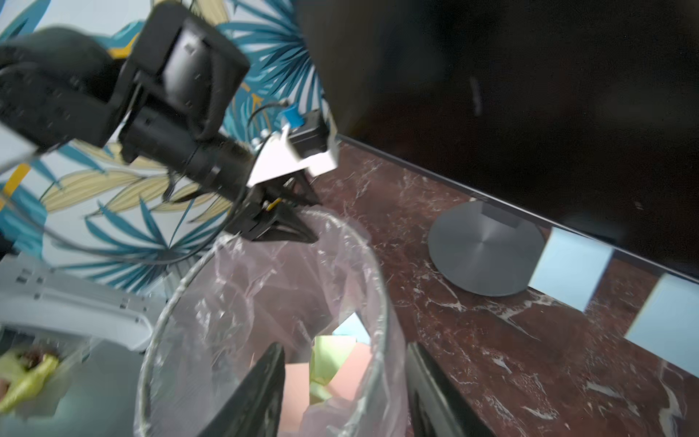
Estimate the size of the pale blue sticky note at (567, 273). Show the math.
Real size ≈ 7.1 cm
Edges: (557, 299), (584, 237)
Size in the image = sqrt((584 - 557)^2 + (299 - 237)^2) = 68 px
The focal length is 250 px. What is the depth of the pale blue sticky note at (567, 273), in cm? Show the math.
Distance = focal length * real size / size in the image = 250 * 7.1 / 68 = 26.1 cm
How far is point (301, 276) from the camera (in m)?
0.35
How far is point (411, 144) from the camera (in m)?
0.37
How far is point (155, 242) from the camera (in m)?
0.65
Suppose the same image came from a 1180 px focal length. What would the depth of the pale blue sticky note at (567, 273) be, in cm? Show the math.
Distance = focal length * real size / size in the image = 1180 * 7.1 / 68 = 123.2 cm
